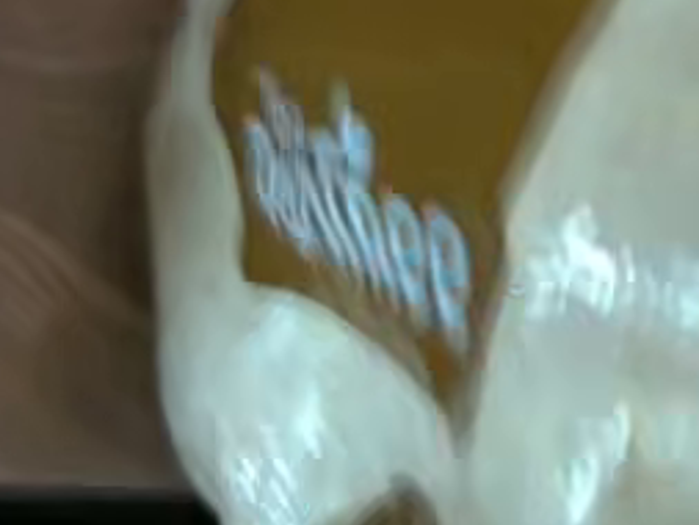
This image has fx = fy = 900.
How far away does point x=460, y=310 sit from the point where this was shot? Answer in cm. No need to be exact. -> Roughly 9 cm.
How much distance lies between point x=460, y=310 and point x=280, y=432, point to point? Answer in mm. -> Roughly 35 mm.
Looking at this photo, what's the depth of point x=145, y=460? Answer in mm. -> Roughly 224 mm.
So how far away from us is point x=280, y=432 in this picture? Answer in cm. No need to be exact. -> Roughly 12 cm.
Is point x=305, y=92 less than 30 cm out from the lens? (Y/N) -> Y.
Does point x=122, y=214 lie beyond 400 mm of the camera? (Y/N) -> N.
